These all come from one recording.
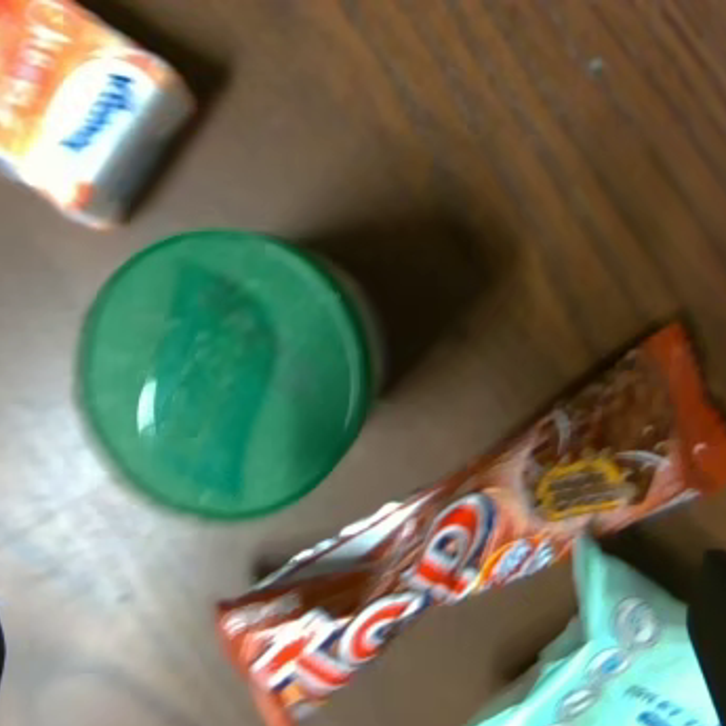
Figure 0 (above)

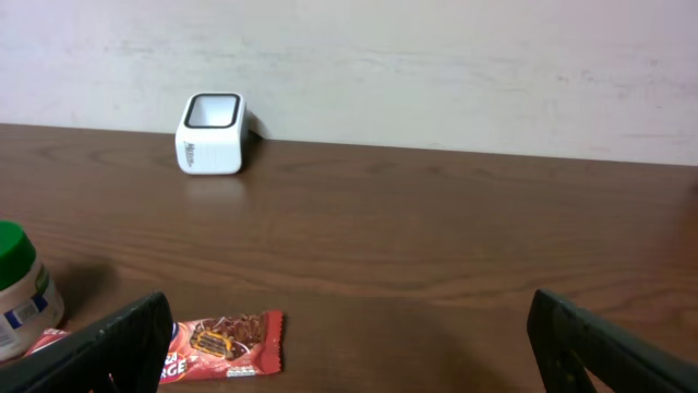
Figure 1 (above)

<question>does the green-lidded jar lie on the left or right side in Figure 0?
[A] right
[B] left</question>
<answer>[B]</answer>
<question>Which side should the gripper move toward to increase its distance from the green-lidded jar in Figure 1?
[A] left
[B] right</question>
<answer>[B]</answer>
